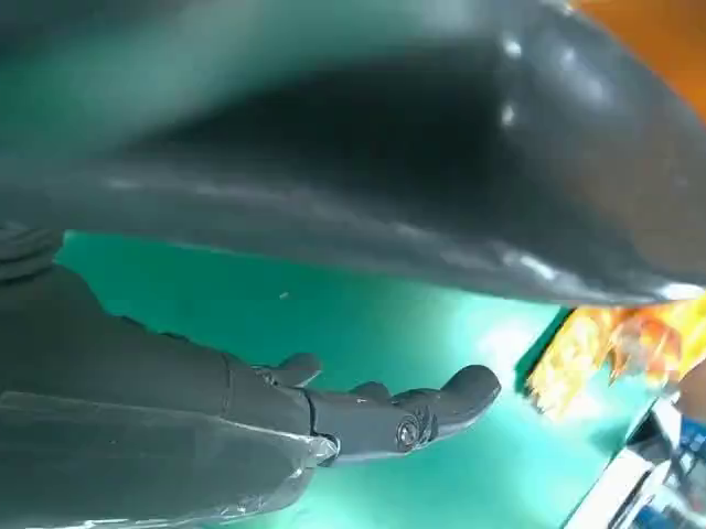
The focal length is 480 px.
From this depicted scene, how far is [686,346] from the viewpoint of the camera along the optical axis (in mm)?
497

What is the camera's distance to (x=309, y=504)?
302 millimetres

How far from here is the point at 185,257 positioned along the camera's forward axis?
19.9cm

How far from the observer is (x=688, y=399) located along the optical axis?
826mm

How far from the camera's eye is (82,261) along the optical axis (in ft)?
0.58
